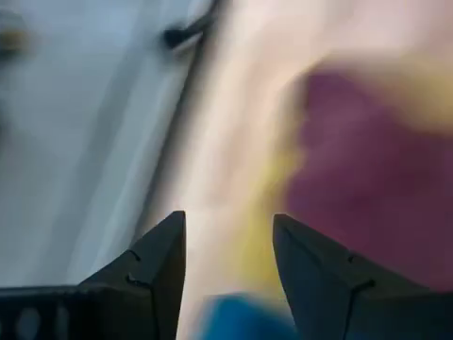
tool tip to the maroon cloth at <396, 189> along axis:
4.8 inches
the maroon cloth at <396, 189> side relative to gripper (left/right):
Right
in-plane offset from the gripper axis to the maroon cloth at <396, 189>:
Right by 5.4 inches, down by 1.5 inches
